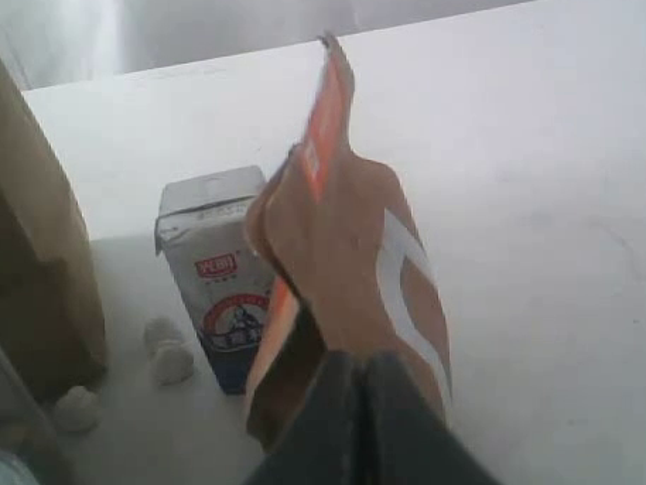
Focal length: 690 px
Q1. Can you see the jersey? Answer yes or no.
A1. No

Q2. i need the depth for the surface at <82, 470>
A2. 0.335 metres

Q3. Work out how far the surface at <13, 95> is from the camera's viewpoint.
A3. 0.358 metres

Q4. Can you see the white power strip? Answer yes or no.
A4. No

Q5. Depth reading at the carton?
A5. 0.307 metres

